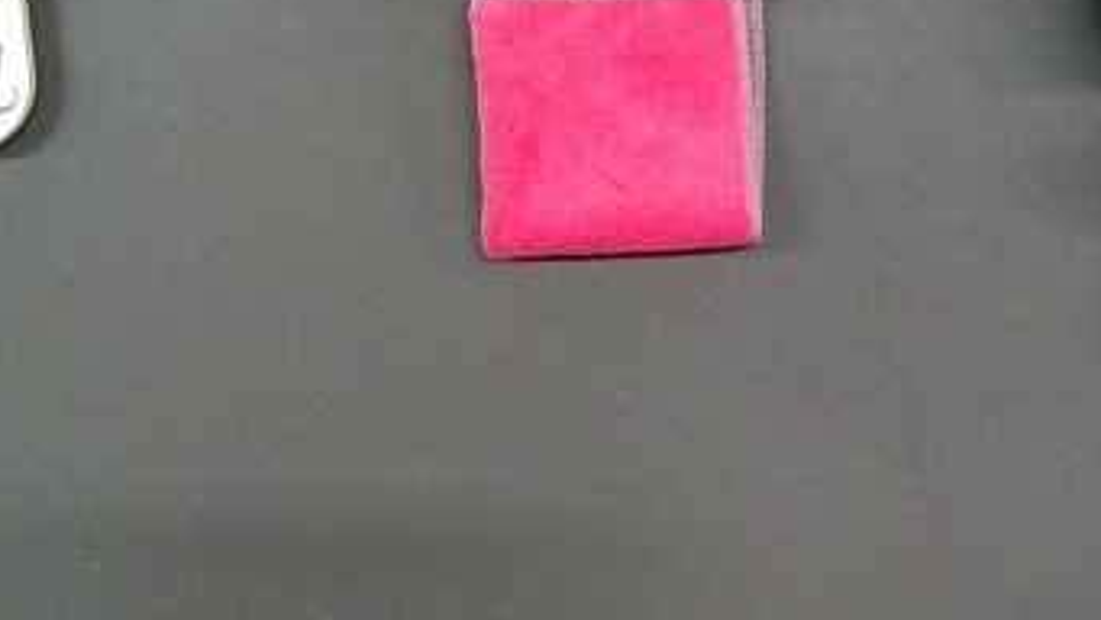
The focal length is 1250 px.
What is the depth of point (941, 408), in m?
0.57
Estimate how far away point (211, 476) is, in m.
0.58
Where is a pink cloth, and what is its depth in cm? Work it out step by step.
Location: (618, 79)
Edge pixels: (480, 115), (760, 103)
Size in the image = √((760 - 480)² + (115 - 103)²) = 280 px
Actual size ≈ 11.8 cm
Distance from the camera = focal length · actual size / size in the image = 1250 · 11.8 / 280 = 52.7 cm
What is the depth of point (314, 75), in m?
0.54
